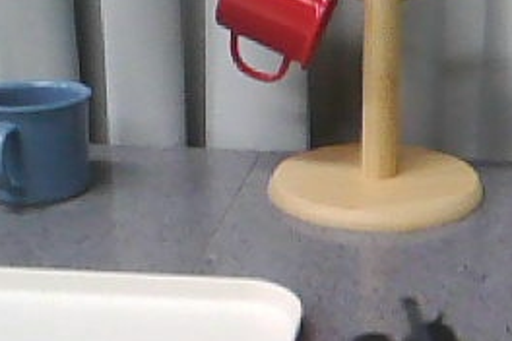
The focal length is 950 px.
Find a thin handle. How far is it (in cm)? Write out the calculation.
Position in the image: (0, 136)
Edge pixels: (0, 122), (2, 188)
Span in the image = √((2 − 0)² + (188 − 122)²) = 66 px
Real span ≈ 4.5 cm
Distance from the camera = focal length × real span ÷ span in the image = 950 × 4.5 ÷ 66 = 64.8 cm
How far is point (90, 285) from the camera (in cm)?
49.9
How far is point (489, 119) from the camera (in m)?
0.758
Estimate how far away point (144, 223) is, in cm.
60.7
